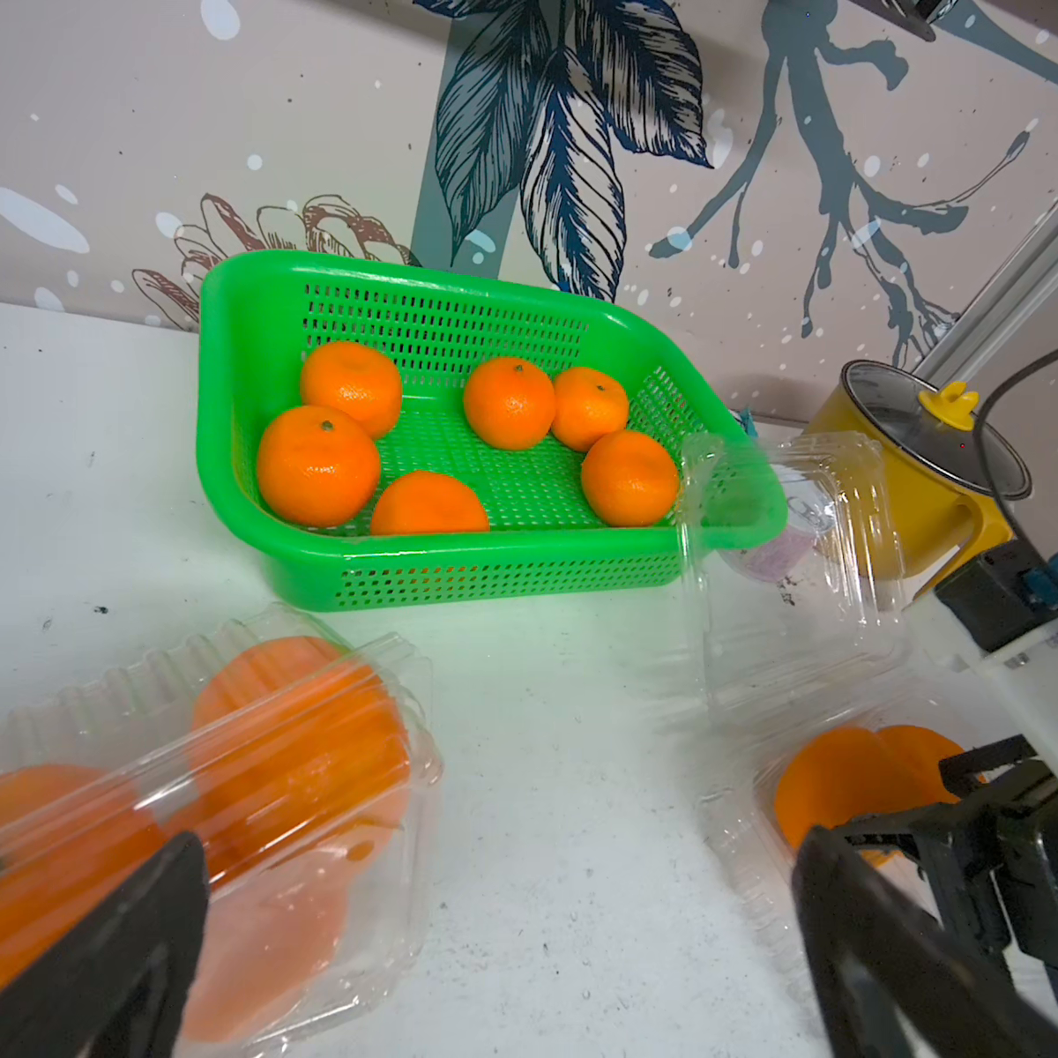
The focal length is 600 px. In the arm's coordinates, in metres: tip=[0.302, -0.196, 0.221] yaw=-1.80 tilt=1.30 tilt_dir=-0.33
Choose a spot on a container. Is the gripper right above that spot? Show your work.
Container: at (149, 791)
Where the gripper would land: (323, 1052)
Offset right in the image: about -0.070 m
Offset up in the image: about 0.034 m
Image right, in the arm's axes = (cos(yaw), sin(yaw)) = (cos(-1.80), sin(-1.80)) = (-0.227, -0.974)
Image up, in the arm's axes = (-sin(yaw), cos(yaw)) = (0.974, -0.227)
Move = offset right * image right + offset up * image up = -0.070 * (-0.227, -0.974) + 0.034 * (0.974, -0.227) = (0.049, 0.060) m
Target = tip + move = (0.302, -0.196) + (0.049, 0.060) = (0.351, -0.136) m
Length of the move = sqrt(0.049^2 + 0.060^2) = 0.077 m
Lined up (within 0.02 m)? 0.077 >= 0.02, so no
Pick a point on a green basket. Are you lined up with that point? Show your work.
Green basket: at (284, 302)
Where the gripper would land: (323, 1052)
Offset right in the image: about -0.115 m
Offset up in the image: about 0.379 m
Image right, in the arm's axes = (cos(yaw), sin(yaw)) = (cos(-1.80), sin(-1.80)) = (-0.227, -0.974)
Image up, in the arm's axes = (-sin(yaw), cos(yaw)) = (0.974, -0.227)
Move = offset right * image right + offset up * image up = -0.115 * (-0.227, -0.974) + 0.379 * (0.974, -0.227) = (0.395, 0.026) m
Target = tip + move = (0.302, -0.196) + (0.395, 0.026) = (0.697, -0.170) m
Length of the move = sqrt(0.395^2 + 0.026^2) = 0.396 m
Lined up (within 0.02 m)? 0.396 >= 0.02, so no
